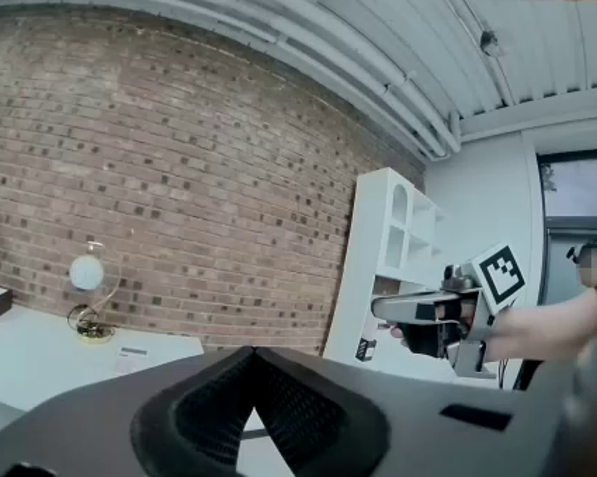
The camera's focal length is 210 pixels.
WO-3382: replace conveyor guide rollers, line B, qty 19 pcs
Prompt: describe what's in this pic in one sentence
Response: A wide-angle view past a dark gripper shows a room with a brick wall, a lamp on a white surface, a white shelving unit, and a person's arm at the right with a handheld device carrying a square marker.

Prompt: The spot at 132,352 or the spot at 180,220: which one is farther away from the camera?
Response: The spot at 180,220

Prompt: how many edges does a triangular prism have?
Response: 9 edges

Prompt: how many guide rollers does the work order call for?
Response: 19 pcs

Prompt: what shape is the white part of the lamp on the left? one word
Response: Round

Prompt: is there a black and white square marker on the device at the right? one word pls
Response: Yes

